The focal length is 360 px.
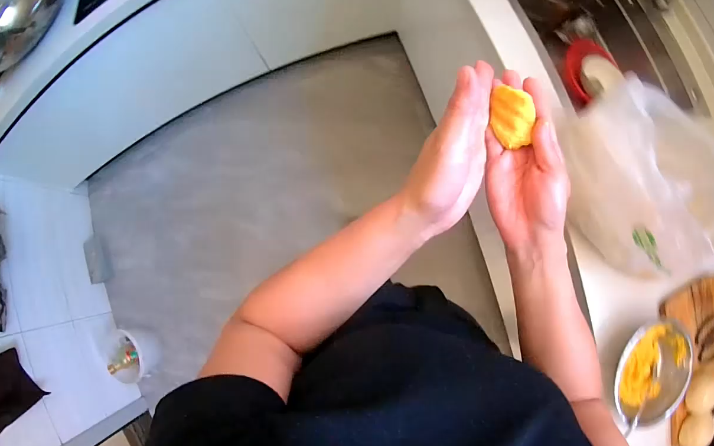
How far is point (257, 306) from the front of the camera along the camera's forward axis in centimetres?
31.8

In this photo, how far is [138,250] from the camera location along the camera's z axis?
4.679 feet

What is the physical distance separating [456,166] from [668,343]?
58.6 centimetres

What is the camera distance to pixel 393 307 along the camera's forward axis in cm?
37.0

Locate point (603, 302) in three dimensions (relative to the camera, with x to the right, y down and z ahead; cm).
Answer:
(40.2, 11.8, 48.2)

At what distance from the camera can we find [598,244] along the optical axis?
0.445 metres

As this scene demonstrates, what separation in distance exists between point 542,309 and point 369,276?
164mm

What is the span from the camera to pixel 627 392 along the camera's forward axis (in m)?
0.450

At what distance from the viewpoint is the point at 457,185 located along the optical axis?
0.768 feet

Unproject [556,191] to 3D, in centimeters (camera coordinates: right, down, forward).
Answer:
(16.1, -3.1, 26.4)

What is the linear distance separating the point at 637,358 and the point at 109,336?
5.780ft

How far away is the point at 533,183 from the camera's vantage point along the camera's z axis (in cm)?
27.5

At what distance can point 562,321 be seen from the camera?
0.286 meters

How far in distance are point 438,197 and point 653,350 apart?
0.569 metres

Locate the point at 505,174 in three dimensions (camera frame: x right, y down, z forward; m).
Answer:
(0.128, -0.046, 0.297)

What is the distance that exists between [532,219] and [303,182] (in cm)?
117.4

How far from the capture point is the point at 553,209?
0.866 ft
